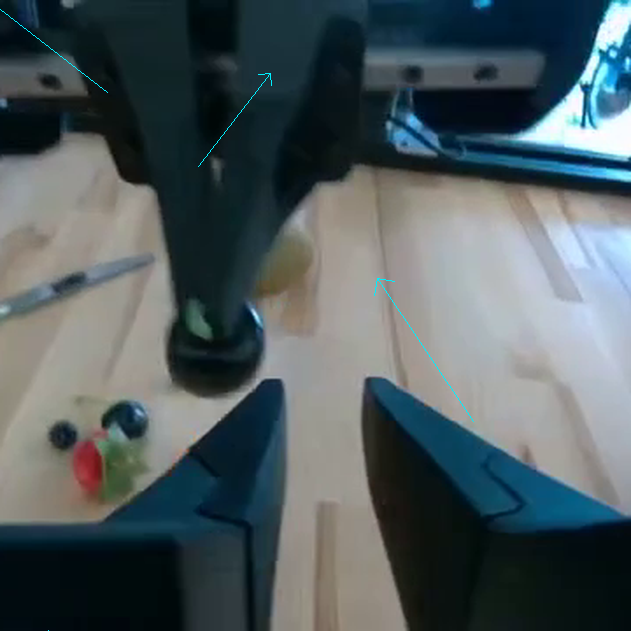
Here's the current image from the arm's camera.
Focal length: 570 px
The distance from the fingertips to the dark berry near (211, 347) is 3.0 cm.
